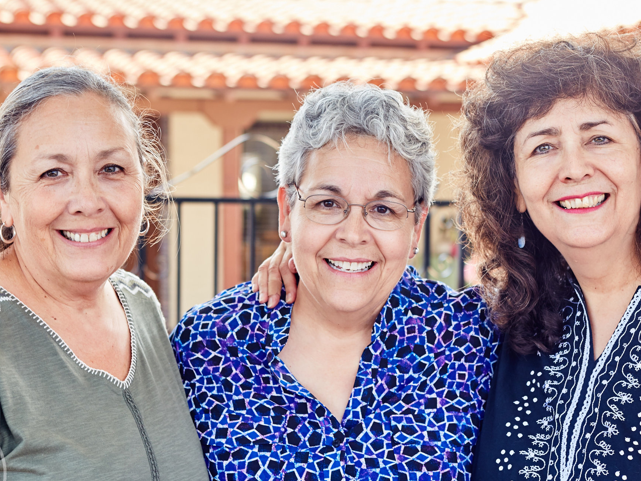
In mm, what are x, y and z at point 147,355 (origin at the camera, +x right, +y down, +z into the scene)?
(-481, 320, 2114)

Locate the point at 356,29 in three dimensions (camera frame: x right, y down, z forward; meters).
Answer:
(0.40, -2.33, 8.23)

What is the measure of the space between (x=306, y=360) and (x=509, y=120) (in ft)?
2.98

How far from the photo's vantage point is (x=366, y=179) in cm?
210

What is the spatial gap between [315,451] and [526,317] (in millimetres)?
716

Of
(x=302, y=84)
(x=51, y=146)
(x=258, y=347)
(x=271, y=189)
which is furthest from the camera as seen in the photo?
(x=271, y=189)

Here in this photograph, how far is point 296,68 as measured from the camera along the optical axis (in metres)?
7.39

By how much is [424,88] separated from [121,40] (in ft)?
11.0

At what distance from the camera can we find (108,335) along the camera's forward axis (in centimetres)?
203

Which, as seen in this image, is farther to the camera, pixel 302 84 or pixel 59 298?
pixel 302 84

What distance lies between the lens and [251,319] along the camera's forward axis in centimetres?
225

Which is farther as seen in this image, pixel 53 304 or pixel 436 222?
pixel 436 222

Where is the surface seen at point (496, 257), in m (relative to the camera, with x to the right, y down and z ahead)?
(0.55, 0.05, 2.34)

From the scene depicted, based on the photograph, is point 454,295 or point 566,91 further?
point 454,295

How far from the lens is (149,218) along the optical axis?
8.25 ft

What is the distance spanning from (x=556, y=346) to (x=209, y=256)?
657 cm

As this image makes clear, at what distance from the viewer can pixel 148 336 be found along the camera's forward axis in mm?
2176

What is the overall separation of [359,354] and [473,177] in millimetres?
652

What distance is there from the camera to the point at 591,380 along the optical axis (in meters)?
1.95

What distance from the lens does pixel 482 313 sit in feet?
7.66

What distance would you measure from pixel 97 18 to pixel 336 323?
642 centimetres

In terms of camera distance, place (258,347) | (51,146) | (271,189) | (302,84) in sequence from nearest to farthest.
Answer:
(51,146) < (258,347) < (302,84) < (271,189)

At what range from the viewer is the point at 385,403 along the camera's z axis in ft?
6.90
